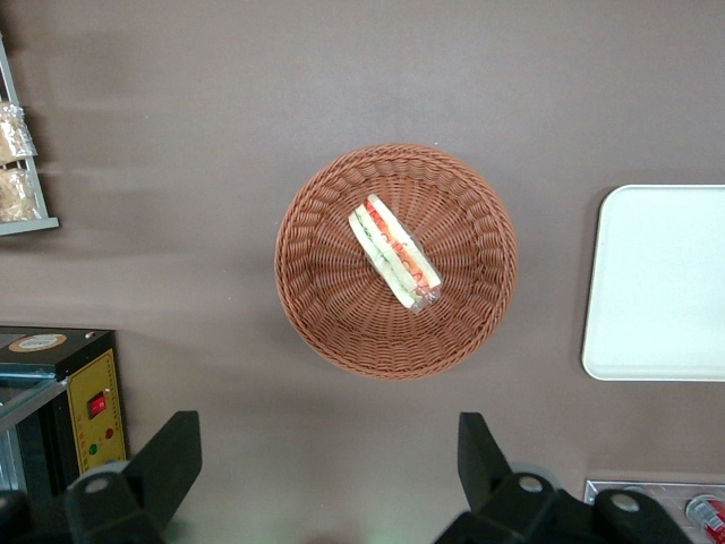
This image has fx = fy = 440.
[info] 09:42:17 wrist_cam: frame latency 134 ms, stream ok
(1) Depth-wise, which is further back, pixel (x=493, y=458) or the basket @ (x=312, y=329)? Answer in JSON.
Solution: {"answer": "basket @ (x=312, y=329)"}
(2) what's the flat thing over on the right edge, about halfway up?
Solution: a white tray
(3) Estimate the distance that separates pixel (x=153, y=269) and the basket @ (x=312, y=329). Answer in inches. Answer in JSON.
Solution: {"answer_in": 9.5}
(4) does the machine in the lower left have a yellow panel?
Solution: yes, it has a yellow panel on its side.
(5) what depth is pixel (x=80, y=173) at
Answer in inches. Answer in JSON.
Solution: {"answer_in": 22.7}
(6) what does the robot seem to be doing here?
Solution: it looks like it's moving a wrapped sandwich into or out of a basket.
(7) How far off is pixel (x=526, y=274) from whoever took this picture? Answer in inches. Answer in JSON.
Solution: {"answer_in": 23.0}
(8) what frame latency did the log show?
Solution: 134 ms
